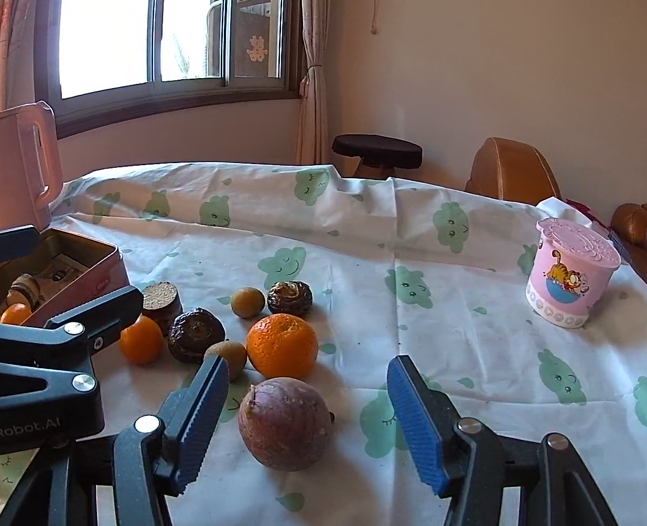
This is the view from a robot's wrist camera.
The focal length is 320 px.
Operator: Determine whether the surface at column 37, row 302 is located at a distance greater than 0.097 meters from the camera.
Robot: Yep
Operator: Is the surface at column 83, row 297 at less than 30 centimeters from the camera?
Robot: Yep
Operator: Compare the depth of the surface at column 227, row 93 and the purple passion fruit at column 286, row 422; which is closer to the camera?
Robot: The purple passion fruit at column 286, row 422
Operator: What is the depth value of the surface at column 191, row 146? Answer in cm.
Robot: 146.8 centimeters
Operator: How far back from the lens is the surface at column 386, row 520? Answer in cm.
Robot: 12.0 centimeters
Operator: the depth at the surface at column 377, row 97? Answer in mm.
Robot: 2220 millimeters
